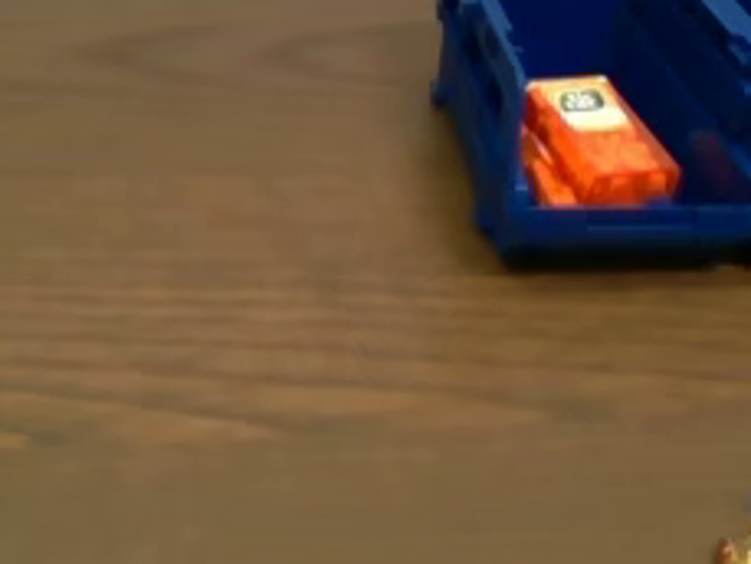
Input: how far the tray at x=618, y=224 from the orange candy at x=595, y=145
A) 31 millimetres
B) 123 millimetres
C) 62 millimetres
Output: A
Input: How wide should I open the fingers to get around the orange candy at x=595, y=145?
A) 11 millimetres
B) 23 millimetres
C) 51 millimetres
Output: C
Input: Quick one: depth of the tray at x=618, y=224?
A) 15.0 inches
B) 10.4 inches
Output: A
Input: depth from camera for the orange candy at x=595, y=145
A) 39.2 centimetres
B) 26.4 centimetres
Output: A
